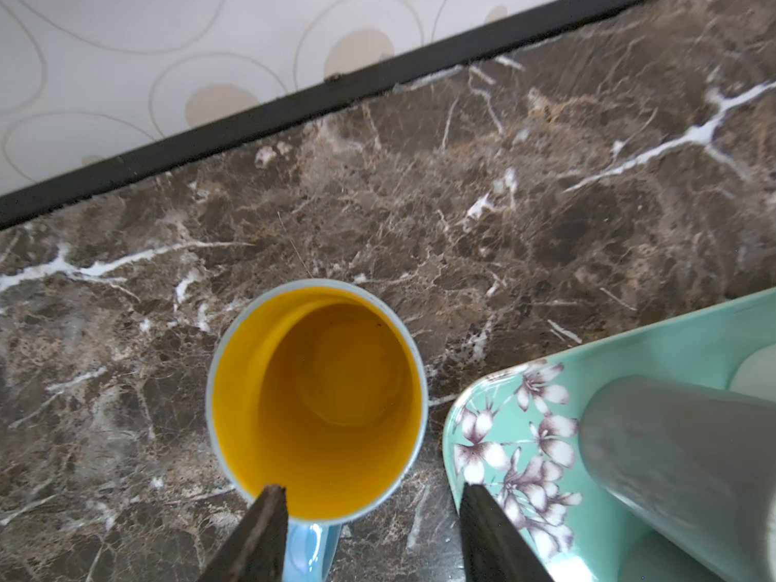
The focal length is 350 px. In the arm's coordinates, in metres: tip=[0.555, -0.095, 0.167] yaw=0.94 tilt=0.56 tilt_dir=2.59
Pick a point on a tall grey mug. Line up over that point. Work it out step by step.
Tall grey mug: pixel (748, 476)
Going straight down, the gripper lands at: (384, 406)
Error right in the picture ≈ 0.132 m
Error up in the picture ≈ -0.004 m
Picture right, in the arm's axes = (cos(yaw), sin(yaw)) = (cos(0.94), sin(0.94)) = (0.590, 0.808)
Picture up, in the arm's axes = (-sin(yaw), cos(yaw)) = (-0.808, 0.590)
Move = error right · picture right + error up · picture up = 0.132 · (0.590, 0.808) + (-0.004) · (-0.808, 0.590) = (0.081, 0.104) m
New position = tip + move = (0.555, -0.095) + (0.081, 0.104) = (0.636, 0.009) m
Distance to move = √(0.081² + 0.104²) = 0.132 m
Lined up before the move (within 0.02 m)? 0.132 ≥ 0.02, so no
